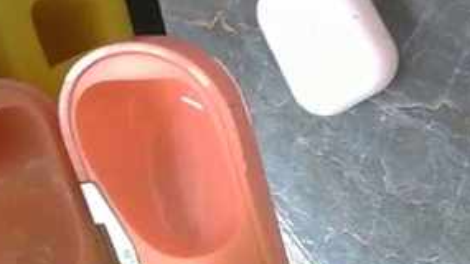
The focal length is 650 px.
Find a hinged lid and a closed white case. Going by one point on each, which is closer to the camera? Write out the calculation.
Hinged lid: pixel (159, 150), depth ≈ 8.0 cm
Closed white case: pixel (327, 32), depth ≈ 24.2 cm
Comparison: 8.0 < 24.2
Closer to the camera: hinged lid
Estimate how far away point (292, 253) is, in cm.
26.9
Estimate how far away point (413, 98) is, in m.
0.247
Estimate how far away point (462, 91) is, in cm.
23.8
